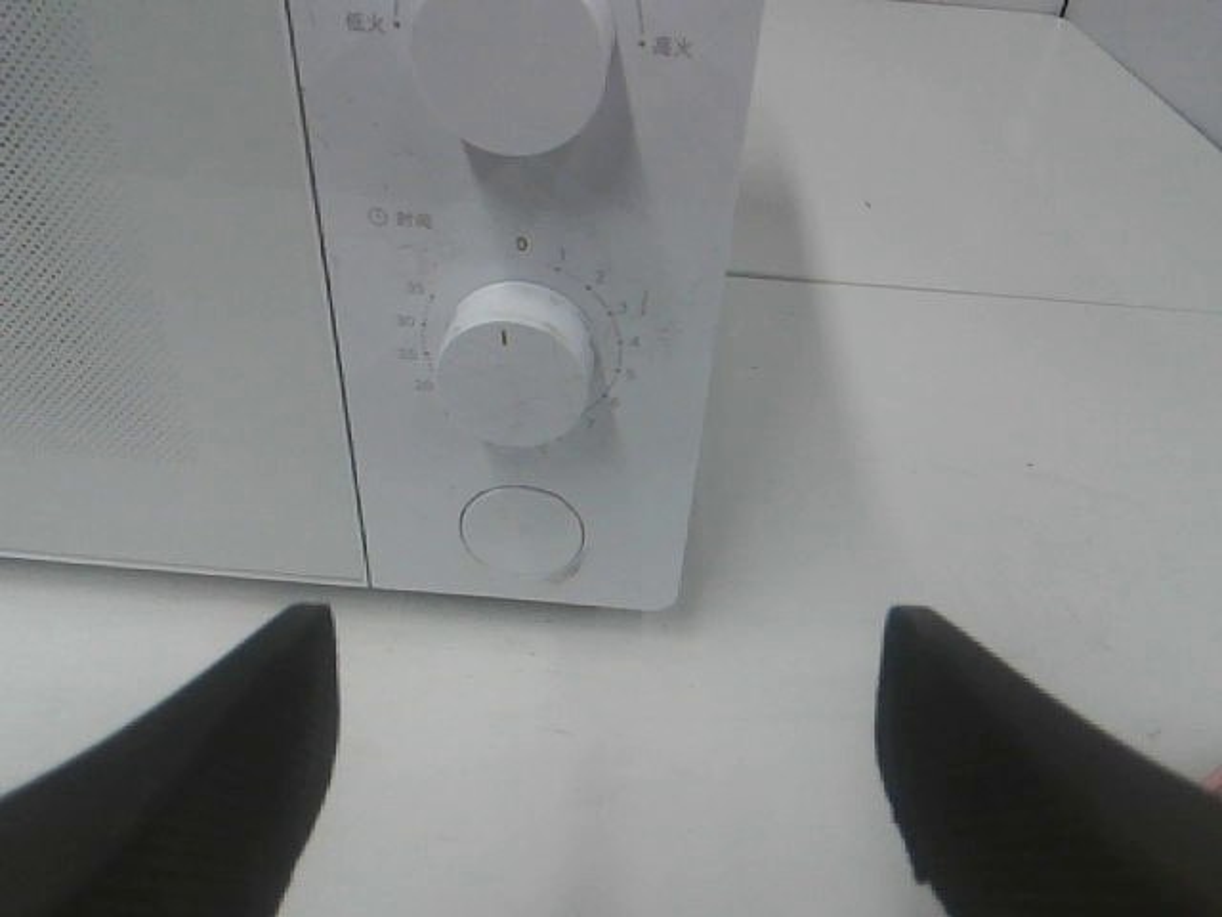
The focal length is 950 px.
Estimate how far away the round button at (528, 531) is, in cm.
27.3
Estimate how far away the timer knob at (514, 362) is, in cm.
22.6
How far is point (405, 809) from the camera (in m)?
0.254
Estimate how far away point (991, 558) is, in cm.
34.6
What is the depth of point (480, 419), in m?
0.227
